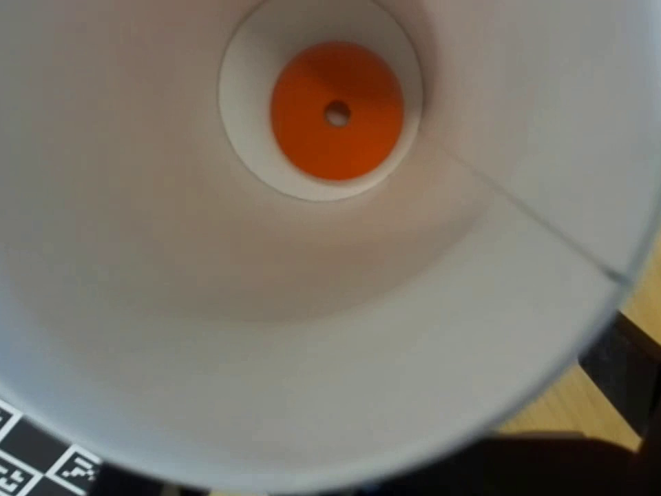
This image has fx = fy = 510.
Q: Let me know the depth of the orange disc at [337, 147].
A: 14.7 centimetres.
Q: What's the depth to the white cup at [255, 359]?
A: 8.3 centimetres.
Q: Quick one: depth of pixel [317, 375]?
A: 7.9 centimetres.
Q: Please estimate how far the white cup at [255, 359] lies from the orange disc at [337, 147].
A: 8.1 centimetres.
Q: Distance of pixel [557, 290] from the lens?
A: 6.0 centimetres.
